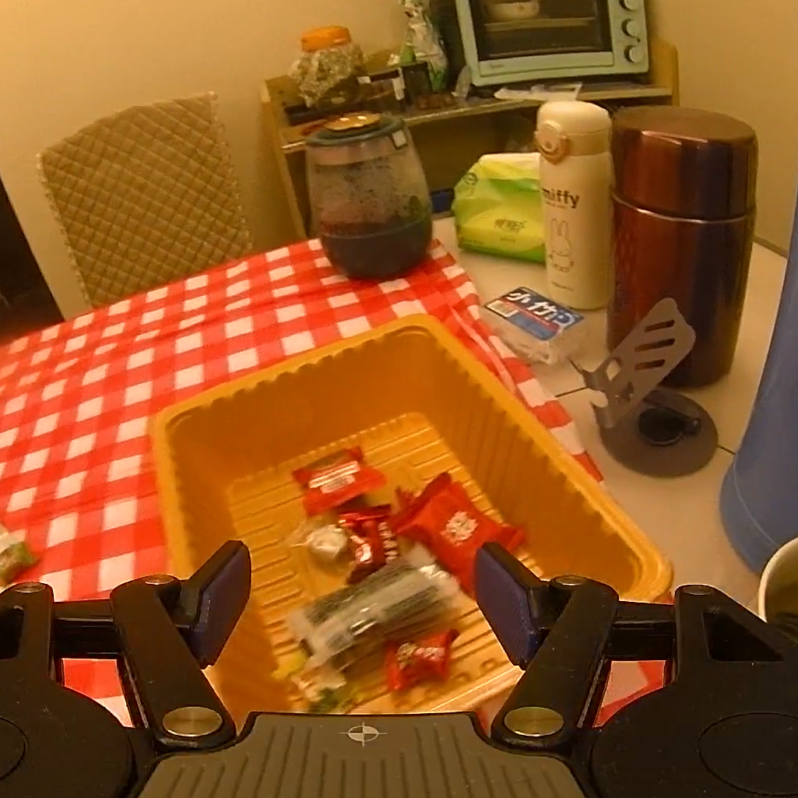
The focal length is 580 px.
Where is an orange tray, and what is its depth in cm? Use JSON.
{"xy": [400, 390], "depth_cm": 42.8}
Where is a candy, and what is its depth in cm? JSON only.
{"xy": [422, 660], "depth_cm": 27.0}
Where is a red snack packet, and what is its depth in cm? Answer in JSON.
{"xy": [339, 478], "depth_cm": 35.0}
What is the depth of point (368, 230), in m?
0.56
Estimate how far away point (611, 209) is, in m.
0.38
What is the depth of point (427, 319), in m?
0.41
